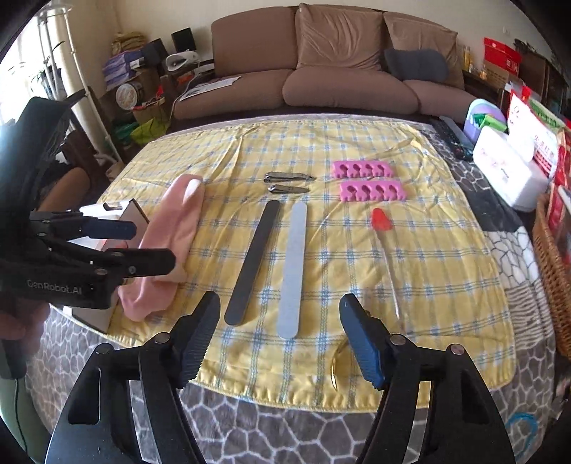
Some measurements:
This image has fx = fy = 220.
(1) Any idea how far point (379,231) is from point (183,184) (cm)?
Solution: It comes to 28.1 cm.
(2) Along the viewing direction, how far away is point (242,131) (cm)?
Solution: Depth: 45.1 cm.
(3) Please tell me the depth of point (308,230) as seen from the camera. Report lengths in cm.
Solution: Estimated at 26.2 cm.
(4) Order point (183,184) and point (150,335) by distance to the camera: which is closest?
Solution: Pretty sure it's point (150,335).
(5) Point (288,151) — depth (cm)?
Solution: 38.3 cm from the camera.
